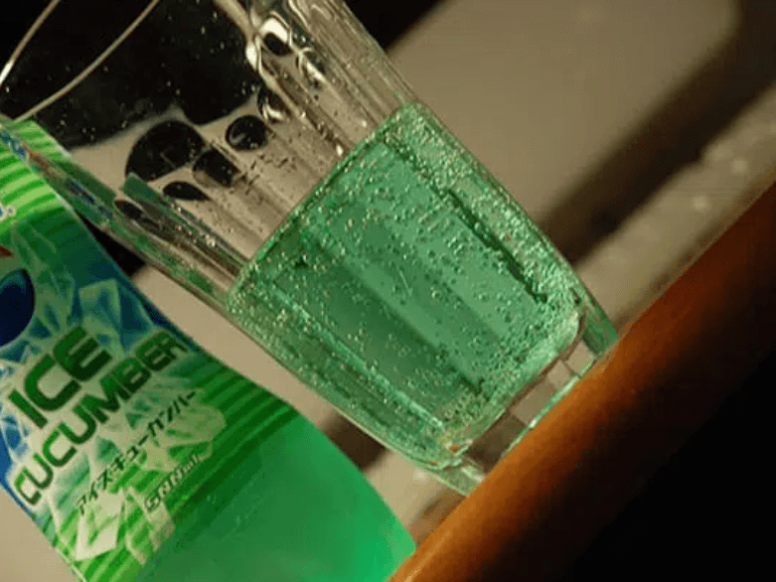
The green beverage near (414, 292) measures 6 centimetres across.
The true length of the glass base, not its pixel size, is 5 centimetres.
